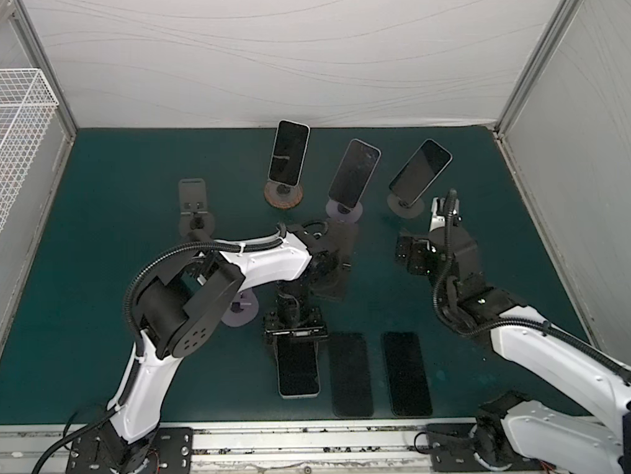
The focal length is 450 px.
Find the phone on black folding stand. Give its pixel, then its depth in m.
(409, 388), 0.816 m
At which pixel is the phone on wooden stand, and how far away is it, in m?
(293, 137), 1.021 m
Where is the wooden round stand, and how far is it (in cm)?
(281, 197), 110.1 cm
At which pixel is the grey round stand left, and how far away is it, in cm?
(196, 224), 105.8 cm
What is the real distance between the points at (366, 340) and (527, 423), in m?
0.298
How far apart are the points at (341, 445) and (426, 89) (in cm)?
84.6
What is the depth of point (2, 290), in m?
0.952
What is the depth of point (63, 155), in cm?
123.8
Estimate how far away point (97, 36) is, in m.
1.040
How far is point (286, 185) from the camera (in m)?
1.059
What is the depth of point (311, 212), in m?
1.084
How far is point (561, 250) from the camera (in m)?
1.057
